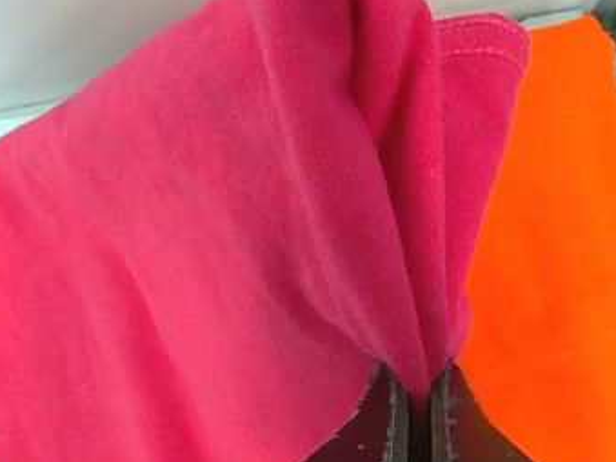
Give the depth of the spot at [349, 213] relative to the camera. 15.2 centimetres
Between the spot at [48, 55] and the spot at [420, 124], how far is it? 21.9 centimetres
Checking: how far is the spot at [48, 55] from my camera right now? 32.4 centimetres
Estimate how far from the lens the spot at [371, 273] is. 14.7 centimetres
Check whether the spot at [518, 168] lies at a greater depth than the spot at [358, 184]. Yes
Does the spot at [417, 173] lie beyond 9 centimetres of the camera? Yes
